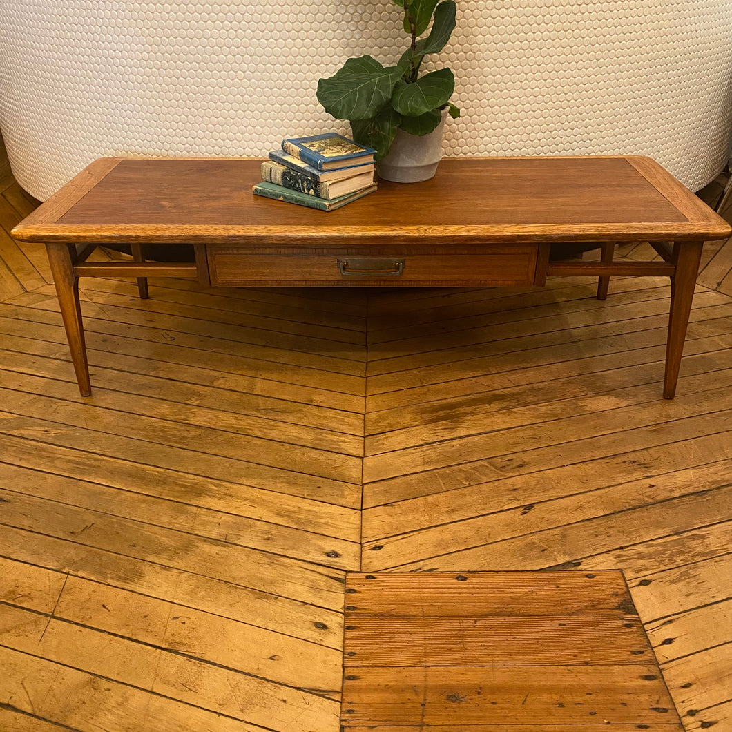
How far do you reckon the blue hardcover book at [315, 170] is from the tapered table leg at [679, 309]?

82 centimetres

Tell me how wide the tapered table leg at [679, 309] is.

4 centimetres

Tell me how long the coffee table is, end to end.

148 centimetres

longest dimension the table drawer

67 centimetres

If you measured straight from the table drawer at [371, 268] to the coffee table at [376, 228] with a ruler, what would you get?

9 centimetres

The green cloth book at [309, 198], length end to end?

26 centimetres

